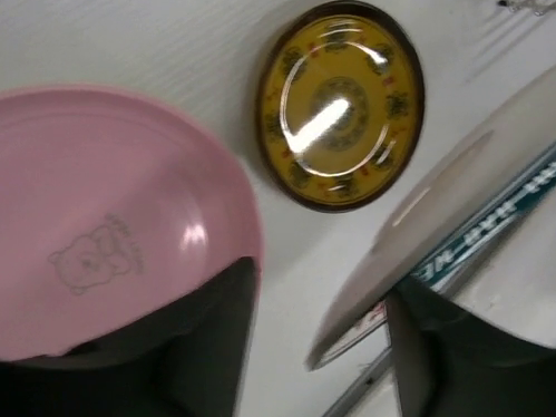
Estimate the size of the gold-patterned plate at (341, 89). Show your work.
Physical span ≈ 14.6 cm
Edges: (340, 1), (340, 210)
Apparent span = 210 − 1 = 209 px
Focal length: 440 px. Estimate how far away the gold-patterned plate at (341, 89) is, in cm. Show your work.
Depth = focal length × physical span / apparent span = 440 × 14.6 / 209 = 30.7 cm
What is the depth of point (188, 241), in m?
0.282
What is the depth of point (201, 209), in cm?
28.0
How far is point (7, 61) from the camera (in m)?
0.213
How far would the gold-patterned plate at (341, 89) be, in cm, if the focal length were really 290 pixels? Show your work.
Depth = focal length × physical span / apparent span = 290 × 14.6 / 209 = 20.3 cm
